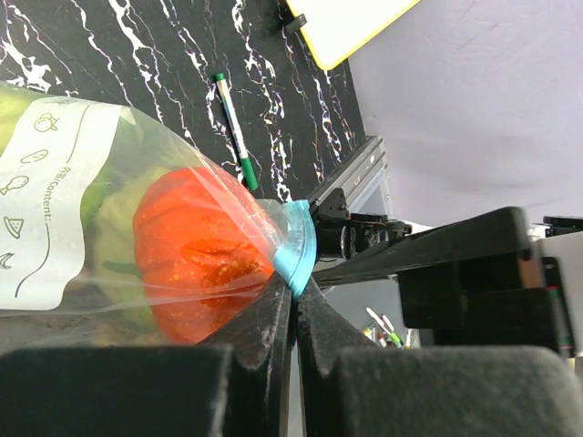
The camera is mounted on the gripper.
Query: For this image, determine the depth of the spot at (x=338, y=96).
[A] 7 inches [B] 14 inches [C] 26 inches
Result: C
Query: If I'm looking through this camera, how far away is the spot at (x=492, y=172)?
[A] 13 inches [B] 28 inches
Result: B
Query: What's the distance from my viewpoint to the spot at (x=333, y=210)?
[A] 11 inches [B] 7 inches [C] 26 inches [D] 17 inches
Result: C
